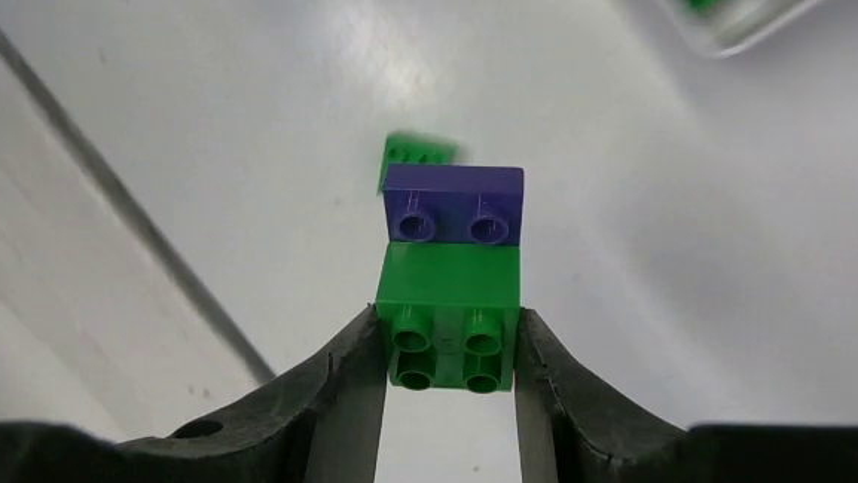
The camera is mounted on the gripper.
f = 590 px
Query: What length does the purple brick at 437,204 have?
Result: roughly 1.2 inches
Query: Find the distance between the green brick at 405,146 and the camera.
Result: roughly 11.3 inches
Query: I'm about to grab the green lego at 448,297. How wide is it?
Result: roughly 1.2 inches
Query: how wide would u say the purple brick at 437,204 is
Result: roughly 0.7 inches
